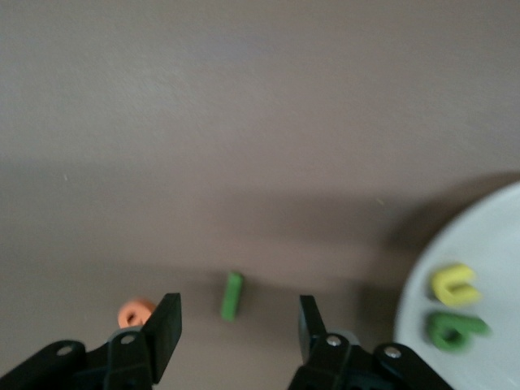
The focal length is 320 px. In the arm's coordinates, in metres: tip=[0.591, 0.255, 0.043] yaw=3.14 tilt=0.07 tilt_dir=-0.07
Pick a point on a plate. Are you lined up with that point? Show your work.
Plate: at (481, 240)
Where the gripper would land: (250, 277)
Gap right in the image ≈ 0.143 m
Gap up in the image ≈ 0.028 m
Image right, in the arm's axes = (cos(yaw), sin(yaw)) = (cos(3.14), sin(3.14)) = (-1.000, 0.002)
Image up, in the arm's axes = (-sin(yaw), cos(yaw)) = (-0.002, -1.000)
Move = gap right · image right + gap up · image up = 0.143 · (-1.000, 0.002) + 0.028 · (-0.002, -1.000) = (-0.143, -0.028) m
Target = tip + move = (0.591, 0.255) + (-0.143, -0.028) = (0.448, 0.227) m
Distance to move = √((-0.143)² + (-0.028)²) = 0.146 m
Lined up (within 0.02 m)? 0.146 ≥ 0.02, so no
